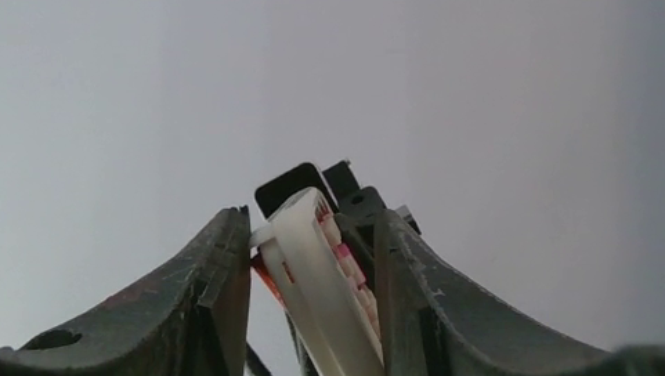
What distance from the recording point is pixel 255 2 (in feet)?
2.328

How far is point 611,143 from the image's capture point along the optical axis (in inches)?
27.83

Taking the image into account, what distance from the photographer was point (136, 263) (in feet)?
2.363

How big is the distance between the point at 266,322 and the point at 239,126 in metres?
0.233

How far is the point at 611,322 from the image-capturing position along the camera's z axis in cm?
71.2

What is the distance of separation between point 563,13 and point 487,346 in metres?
0.722

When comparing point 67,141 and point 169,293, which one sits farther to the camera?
point 67,141

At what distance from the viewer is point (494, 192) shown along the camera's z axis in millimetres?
711

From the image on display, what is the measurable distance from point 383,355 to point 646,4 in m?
0.725

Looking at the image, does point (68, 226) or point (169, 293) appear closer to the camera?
point (169, 293)

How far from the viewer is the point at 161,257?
2.361ft

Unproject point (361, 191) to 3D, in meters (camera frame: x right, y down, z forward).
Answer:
(0.015, 0.001, 0.313)

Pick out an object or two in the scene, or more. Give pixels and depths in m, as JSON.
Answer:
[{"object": "remote", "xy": [335, 328], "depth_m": 0.131}]

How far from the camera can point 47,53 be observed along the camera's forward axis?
0.715m

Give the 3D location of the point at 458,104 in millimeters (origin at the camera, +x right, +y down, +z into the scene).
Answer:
(150, -100, 709)

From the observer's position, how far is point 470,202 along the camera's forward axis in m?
0.712

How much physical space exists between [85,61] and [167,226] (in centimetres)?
22.5
